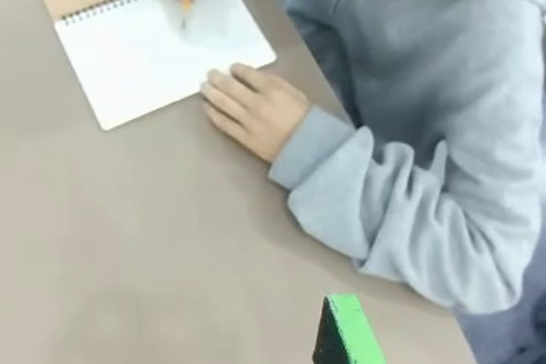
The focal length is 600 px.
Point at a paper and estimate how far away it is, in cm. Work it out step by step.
Location: (129, 48)
Opposite edges: (79, 76), (245, 8)
Size in pixels = sqrt((245 - 79)**2 + (76 - 8)**2) = 179 px
Real size ~ 20.6 cm
Depth = focal length * real size / size in pixels = 600 * 20.6 / 179 = 69.1 cm
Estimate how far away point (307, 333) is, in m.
0.57
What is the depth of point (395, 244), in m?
0.55
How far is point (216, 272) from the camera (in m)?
0.58
